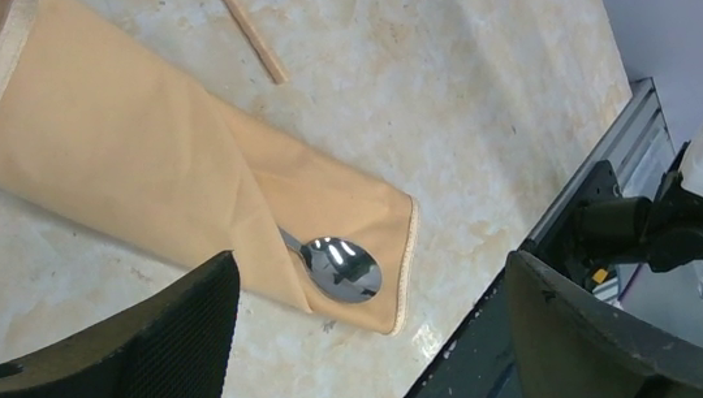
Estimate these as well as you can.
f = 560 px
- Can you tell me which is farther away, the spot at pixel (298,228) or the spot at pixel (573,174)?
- the spot at pixel (573,174)
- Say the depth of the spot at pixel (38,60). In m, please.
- 0.210m
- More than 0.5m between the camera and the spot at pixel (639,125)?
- yes
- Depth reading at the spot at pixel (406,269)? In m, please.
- 0.352m
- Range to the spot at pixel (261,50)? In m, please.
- 0.316m
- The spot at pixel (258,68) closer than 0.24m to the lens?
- no
